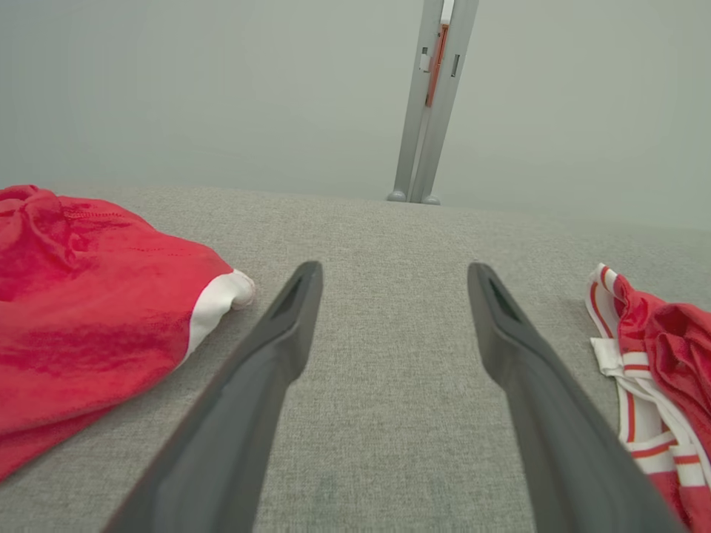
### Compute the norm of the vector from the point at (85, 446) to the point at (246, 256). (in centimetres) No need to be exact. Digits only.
15

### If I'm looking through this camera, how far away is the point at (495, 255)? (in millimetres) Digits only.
321

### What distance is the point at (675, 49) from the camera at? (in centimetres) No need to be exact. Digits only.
59

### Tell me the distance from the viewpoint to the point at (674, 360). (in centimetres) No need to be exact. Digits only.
19

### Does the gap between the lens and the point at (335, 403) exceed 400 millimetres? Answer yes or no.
no

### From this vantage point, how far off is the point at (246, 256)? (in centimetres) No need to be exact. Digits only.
28

